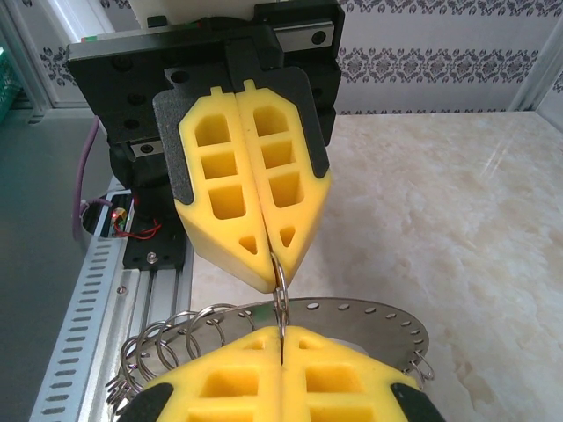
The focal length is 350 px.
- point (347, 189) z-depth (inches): 20.8
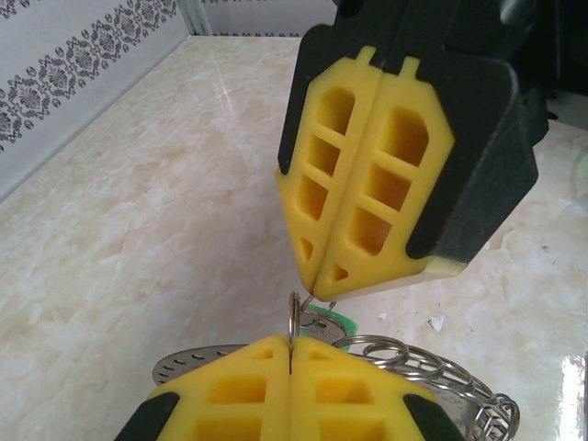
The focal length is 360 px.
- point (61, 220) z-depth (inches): 18.7
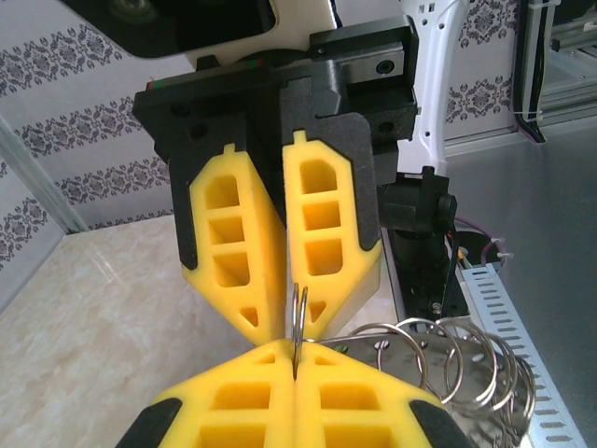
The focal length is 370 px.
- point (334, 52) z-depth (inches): 4.8
